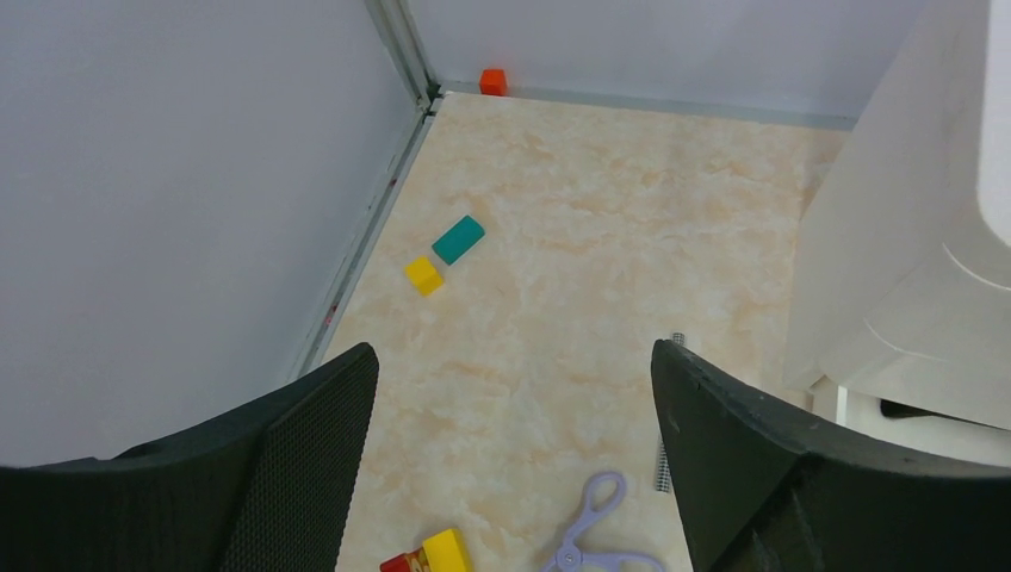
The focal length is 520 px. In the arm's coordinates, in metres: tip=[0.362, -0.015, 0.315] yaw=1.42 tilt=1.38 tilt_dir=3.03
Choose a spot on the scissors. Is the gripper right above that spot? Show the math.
Scissors: at (591, 513)
Going straight down, the gripper lands at: (572, 491)
Offset right in the picture ≈ 0.015 m
Offset up in the picture ≈ -0.016 m
Picture right, in the arm's axes = (cos(yaw), sin(yaw)) = (cos(1.42), sin(1.42)) = (0.150, 0.989)
Picture up, in the arm's axes = (-sin(yaw), cos(yaw)) = (-0.989, 0.150)
Move = offset right · picture right + offset up · picture up = 0.015 · (0.150, 0.989) + (-0.016) · (-0.989, 0.150) = (0.018, 0.012) m
New position = tip + move = (0.362, -0.015) + (0.018, 0.012) = (0.380, -0.003) m
Length of the move = √(0.018² + 0.012²) = 0.022 m
Lined up (within 0.02 m)? 0.022 ≥ 0.02, so no
